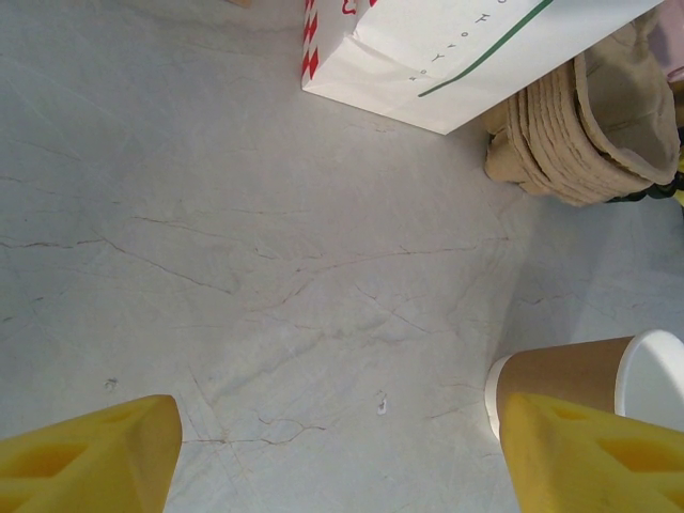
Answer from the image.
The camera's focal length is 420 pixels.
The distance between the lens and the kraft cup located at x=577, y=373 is 216 mm.
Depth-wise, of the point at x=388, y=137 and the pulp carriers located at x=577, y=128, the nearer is the pulp carriers located at x=577, y=128.
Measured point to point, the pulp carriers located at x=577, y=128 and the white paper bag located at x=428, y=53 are 96 mm apart.
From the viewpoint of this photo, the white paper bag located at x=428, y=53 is 208 mm away.
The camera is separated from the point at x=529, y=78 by 229 mm.
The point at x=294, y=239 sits 225 mm from the camera.
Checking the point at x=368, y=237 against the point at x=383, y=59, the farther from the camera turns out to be the point at x=368, y=237.
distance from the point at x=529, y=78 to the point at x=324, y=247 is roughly 146 mm
